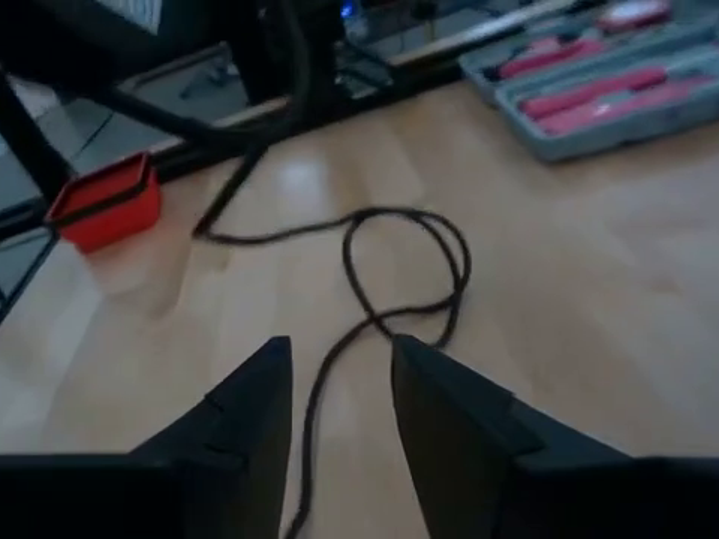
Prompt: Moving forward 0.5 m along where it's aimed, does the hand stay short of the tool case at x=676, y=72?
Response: nope

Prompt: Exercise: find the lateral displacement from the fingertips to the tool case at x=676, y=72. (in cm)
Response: right 28.1

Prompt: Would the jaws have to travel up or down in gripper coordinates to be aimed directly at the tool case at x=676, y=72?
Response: up

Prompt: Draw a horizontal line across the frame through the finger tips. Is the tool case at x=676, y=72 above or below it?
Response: above

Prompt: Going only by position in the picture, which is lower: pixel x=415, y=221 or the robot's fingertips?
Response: the robot's fingertips

